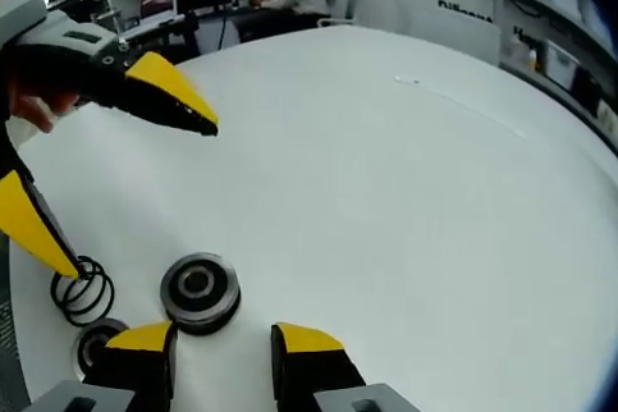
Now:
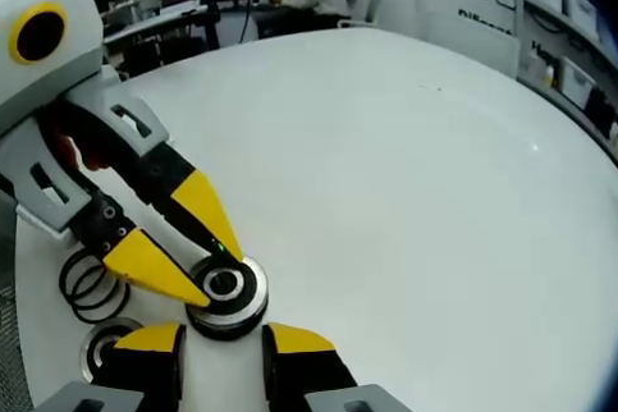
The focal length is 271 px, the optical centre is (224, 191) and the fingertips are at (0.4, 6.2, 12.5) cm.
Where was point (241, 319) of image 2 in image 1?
[214, 313]
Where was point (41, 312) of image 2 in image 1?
[34, 319]
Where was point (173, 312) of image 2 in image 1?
[156, 312]
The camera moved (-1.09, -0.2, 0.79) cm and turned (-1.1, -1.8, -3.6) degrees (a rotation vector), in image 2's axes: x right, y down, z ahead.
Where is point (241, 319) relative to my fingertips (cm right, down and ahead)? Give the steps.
In image 1: (214, 313)
Lens distortion: too large to triangulate
Estimated depth ≈ 11.1 cm
Right of the camera ≈ 0.8 cm
Down from the camera ≈ 5.7 cm
From the fingertips = (right, down, depth) − fingertips = (0.8, 5.7, 11.1) − (0.4, 6.2, 12.5) = (0.4, -0.5, -1.4) cm
Would the fingertips close on that exact spot? yes
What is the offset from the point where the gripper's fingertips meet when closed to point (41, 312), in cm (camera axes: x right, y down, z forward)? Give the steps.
In image 1: (34, 319)
Lens distortion: too large to triangulate
Estimated depth ≈ 13.8 cm
Right of the camera ≈ -12.3 cm
Down from the camera ≈ 8.1 cm
From the fingertips = (right, down, depth) − fingertips = (-12.3, 8.1, 13.8) − (0.4, 6.2, 12.5) = (-12.7, 1.9, 1.3) cm
Would the fingertips close on that exact spot? no
